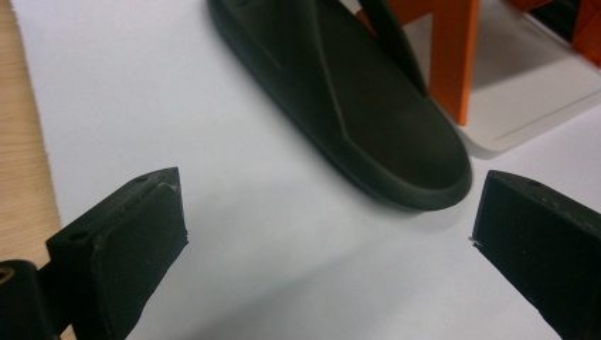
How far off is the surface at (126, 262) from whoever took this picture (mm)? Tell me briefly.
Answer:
The surface at (126, 262) lies at roughly 65 mm from the camera.
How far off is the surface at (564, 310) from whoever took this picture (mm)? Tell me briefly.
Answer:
The surface at (564, 310) lies at roughly 66 mm from the camera.
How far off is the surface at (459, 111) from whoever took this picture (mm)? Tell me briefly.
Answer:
The surface at (459, 111) lies at roughly 229 mm from the camera.
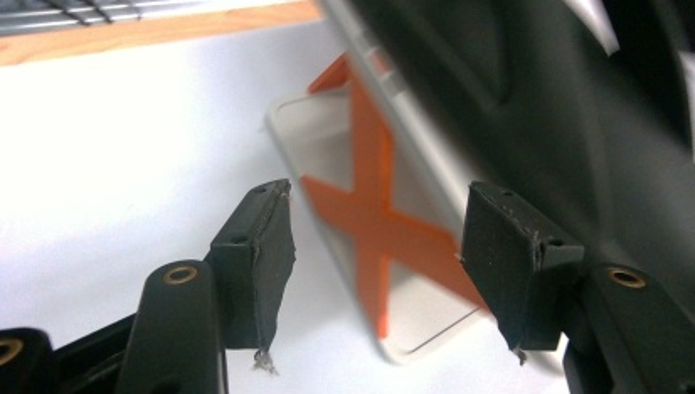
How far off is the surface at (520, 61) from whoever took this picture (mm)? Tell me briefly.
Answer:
The surface at (520, 61) lies at roughly 162 mm from the camera.
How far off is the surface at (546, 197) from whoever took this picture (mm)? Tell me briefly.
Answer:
The surface at (546, 197) lies at roughly 144 mm from the camera.
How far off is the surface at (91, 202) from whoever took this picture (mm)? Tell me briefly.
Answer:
The surface at (91, 202) lies at roughly 275 mm from the camera.
